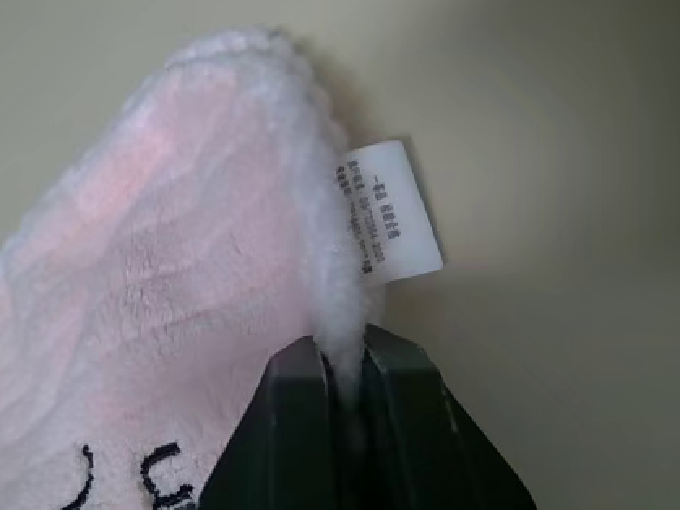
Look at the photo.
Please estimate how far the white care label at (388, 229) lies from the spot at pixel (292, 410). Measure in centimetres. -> 4.8
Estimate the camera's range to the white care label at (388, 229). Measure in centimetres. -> 11.0
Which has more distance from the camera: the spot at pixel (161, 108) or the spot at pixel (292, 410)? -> spot at pixel (161, 108)
